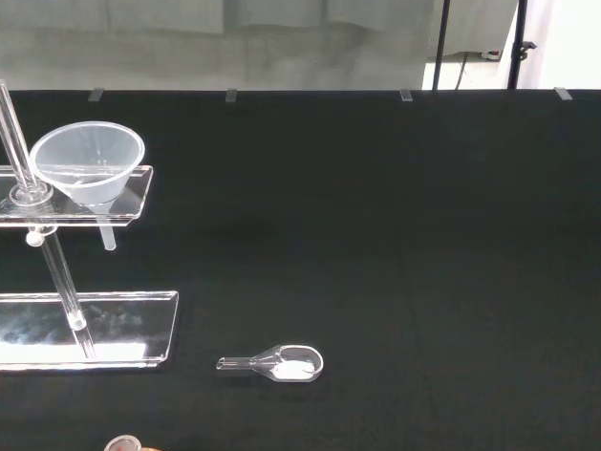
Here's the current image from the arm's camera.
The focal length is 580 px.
(1) How much distance separates the camera from the cloth seen at (425, 234)? Report lengths in centimetres. Digits only.
Solution: 75.6
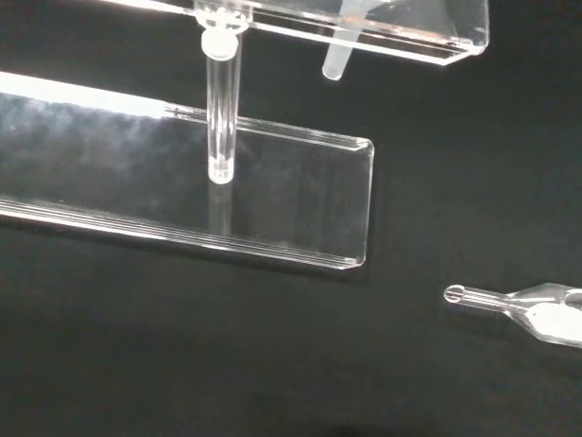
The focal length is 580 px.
(2) How much distance separates the camera from the surface at (69, 71)? Report lengths in centimetres. Digits only.
Solution: 39.5
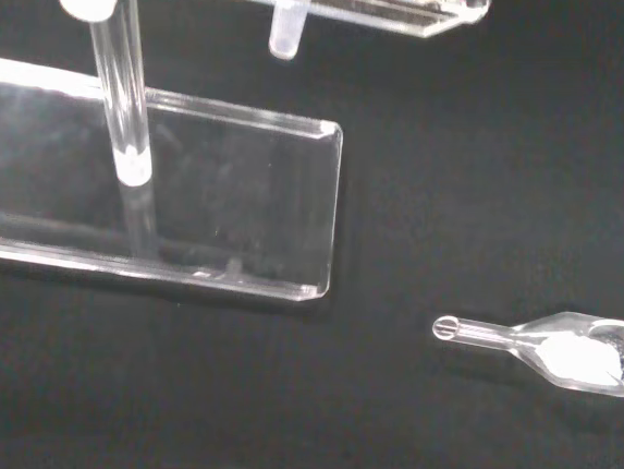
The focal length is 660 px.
(3) How much distance separates the camera from the small scoop seen at (564, 349)? Report lengths in centimetres. Digits only.
Solution: 32.6
